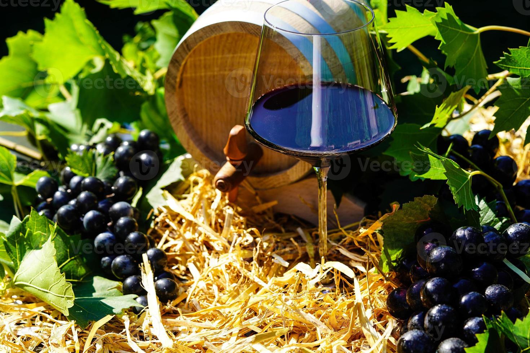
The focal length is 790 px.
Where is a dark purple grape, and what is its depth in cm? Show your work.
Pixel: (467, 241)
Edges: (449, 238), (483, 242)
Size in pixels = √((483 − 449)² + (242 − 238)²) = 34 px
Physical size ≈ 1.9 cm
Depth = focal length × physical size ÷ size in pixels = 790 × 1.9 ÷ 34 = 44.1 cm
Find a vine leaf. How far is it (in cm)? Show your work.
Pixel: (461, 48)
Edges: (440, 8), (481, 87)
Size in pixels = √((481 − 440)² + (87 − 8)²) = 89 px
Physical size ≈ 5.8 cm
Depth = focal length × physical size ÷ size in pixels = 790 × 5.8 ÷ 89 = 51.5 cm
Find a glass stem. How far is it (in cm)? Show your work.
Pixel: (322, 209)
Edges: (322, 167), (323, 256)
Size in pixels = √((323 − 322)² + (256 − 167)²) = 89 px
Physical size ≈ 5.6 cm
Depth = focal length × physical size ÷ size in pixels = 790 × 5.6 ÷ 89 = 49.7 cm
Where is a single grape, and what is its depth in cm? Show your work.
Pixel: (437, 293)
Edges: (420, 293), (454, 291)
Size in pixels = √((454 − 420)² + (293 − 291)²) = 34 px
Physical size ≈ 1.8 cm
Depth = focal length × physical size ÷ size in pixels = 790 × 1.8 ÷ 34 = 41.8 cm
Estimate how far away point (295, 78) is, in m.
0.461
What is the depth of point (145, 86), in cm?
66.3
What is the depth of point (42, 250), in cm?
48.3
